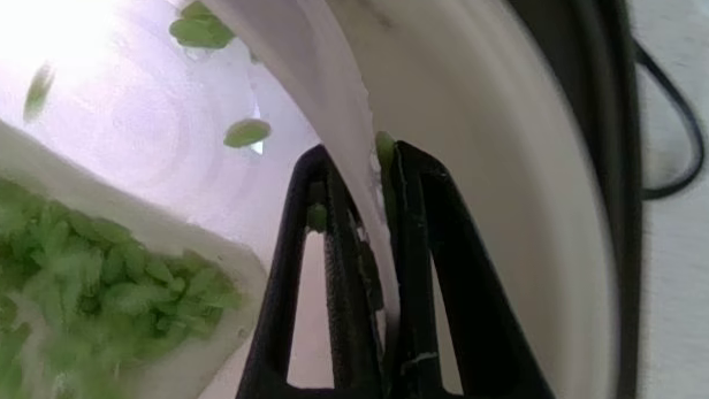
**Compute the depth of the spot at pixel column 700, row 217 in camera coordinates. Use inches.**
Somewhere near 16.0 in.

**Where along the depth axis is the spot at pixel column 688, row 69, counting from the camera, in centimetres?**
Approximately 42.6 cm.

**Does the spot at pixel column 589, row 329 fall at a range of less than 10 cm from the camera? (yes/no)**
No.

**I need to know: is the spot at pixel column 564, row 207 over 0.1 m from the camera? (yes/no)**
Yes.

